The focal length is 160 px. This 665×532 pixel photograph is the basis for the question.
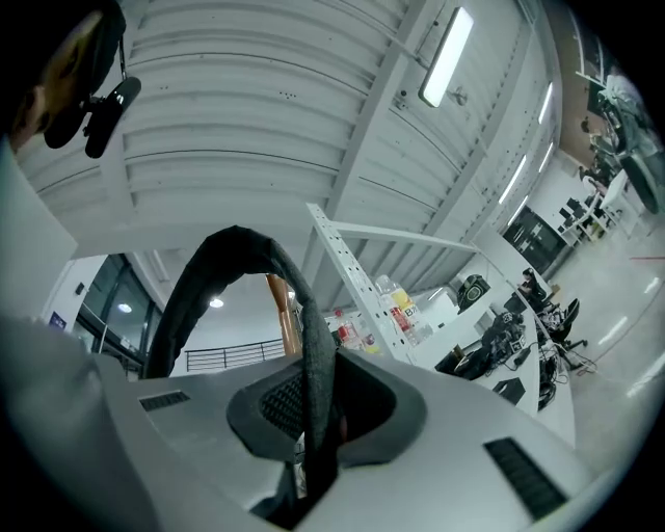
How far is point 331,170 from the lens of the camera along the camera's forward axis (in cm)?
128.3

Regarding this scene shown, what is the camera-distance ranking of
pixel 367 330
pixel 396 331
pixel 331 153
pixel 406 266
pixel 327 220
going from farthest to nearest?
1. pixel 331 153
2. pixel 406 266
3. pixel 327 220
4. pixel 367 330
5. pixel 396 331

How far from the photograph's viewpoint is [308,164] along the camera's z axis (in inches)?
46.01

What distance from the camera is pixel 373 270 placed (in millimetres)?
794

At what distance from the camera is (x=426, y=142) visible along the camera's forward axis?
1.314m

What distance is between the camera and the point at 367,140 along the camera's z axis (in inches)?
40.49

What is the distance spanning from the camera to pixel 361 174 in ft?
4.577

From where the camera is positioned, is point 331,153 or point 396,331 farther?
point 331,153

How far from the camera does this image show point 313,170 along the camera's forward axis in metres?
1.226

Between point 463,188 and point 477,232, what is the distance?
6.456 feet

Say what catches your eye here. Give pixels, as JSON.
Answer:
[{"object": "arched shoulder strap", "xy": [234, 248]}, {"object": "pole", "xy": [282, 301]}]

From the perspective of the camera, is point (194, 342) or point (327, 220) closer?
point (327, 220)

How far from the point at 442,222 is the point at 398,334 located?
2715mm

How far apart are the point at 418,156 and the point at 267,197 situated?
1677 mm

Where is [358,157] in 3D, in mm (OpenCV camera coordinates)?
(208, -917, 1119)

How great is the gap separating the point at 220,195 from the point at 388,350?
148.7 centimetres

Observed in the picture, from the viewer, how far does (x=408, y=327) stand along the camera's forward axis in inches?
11.51

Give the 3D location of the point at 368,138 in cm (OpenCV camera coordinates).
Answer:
(27.5, -103.3, 101.5)
